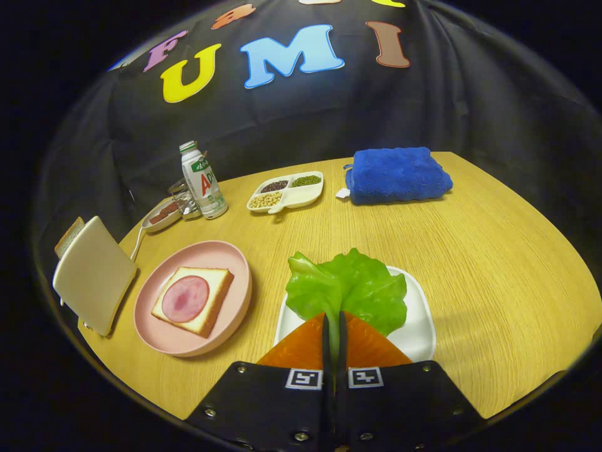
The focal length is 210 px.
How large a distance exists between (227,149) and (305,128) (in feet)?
0.995

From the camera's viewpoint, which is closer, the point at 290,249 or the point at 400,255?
the point at 400,255

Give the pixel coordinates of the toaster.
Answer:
(93, 273)

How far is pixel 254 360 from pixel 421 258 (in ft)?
0.767

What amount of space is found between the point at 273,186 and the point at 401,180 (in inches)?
11.45

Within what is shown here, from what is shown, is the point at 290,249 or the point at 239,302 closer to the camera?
the point at 239,302

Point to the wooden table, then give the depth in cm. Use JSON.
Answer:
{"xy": [493, 250], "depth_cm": 18.4}

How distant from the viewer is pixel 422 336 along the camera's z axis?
0.415 ft

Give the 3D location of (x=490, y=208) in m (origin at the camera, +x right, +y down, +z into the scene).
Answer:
(0.342, -0.044, 0.258)

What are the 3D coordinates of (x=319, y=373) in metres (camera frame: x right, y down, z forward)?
(0.004, 0.070, 0.064)

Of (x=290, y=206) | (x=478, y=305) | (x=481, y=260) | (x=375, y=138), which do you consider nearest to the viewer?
(x=478, y=305)

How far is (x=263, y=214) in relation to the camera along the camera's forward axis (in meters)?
0.414

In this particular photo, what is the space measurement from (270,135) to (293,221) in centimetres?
48.7

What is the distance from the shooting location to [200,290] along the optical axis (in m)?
0.217

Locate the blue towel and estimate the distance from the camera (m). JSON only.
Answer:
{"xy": [397, 174], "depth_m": 0.316}

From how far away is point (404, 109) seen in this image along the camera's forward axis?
55.3 centimetres

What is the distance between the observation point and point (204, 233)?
40.9cm

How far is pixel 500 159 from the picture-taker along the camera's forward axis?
0.405m

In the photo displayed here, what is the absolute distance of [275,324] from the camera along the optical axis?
19.4 cm

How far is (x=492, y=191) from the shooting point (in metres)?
0.297
